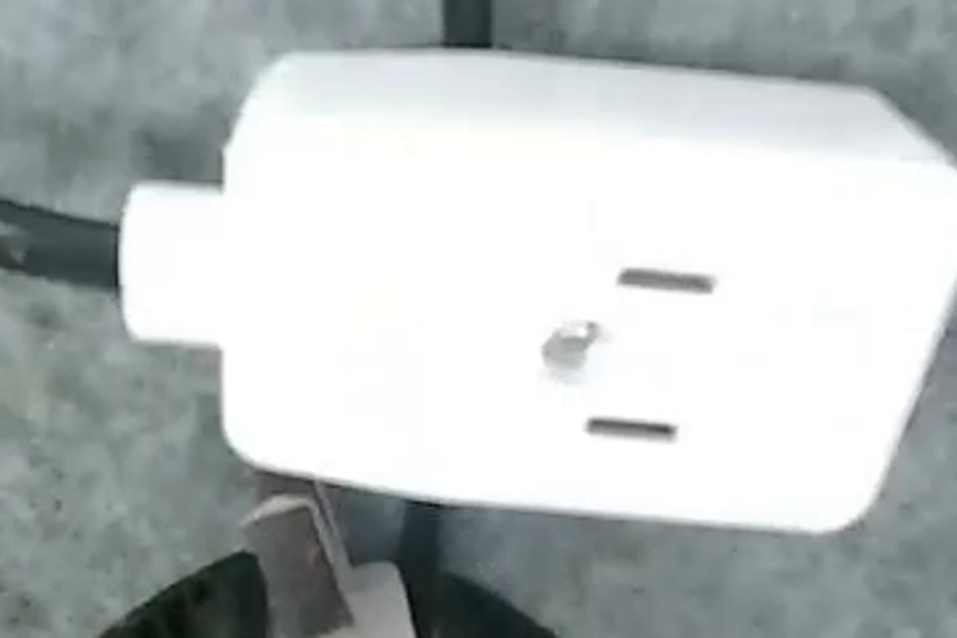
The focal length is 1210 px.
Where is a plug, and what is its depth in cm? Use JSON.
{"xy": [481, 277], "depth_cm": 8.3}
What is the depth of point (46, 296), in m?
0.111
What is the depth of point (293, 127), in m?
0.081
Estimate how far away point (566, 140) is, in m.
0.080
